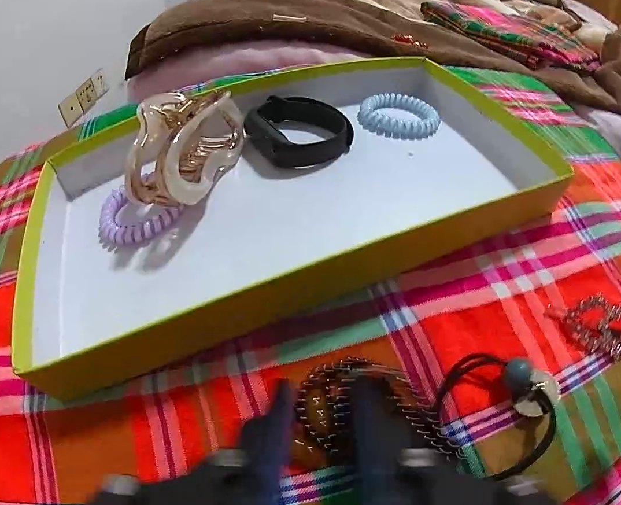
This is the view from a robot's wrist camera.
What's the z-distance of the spot at (559, 261) from the camera? [inches] Round it. Number only. Answer: 6
Estimate the camera's range to the spot at (483, 113). [inches] Round it. Number only. Answer: 8
What's the camera depth reading for the spot at (439, 199)? [inches] Round it. Number only. Answer: 7
camera to the spot at (162, 450) distance pls
[inches] Round it. Number only. Answer: 4
need distance the spot at (483, 113) to the spot at (162, 450)
[inches] Round it. Number only. Answer: 10
What's the camera's distance to the spot at (581, 389)? [inches] Round it. Number only. Answer: 5
Please report the distance between the lens and the spot at (302, 496). [inches] Round it. Number only. Answer: 4
Depth reading at the spot at (82, 483)? [inches] Round it. Number only. Answer: 4
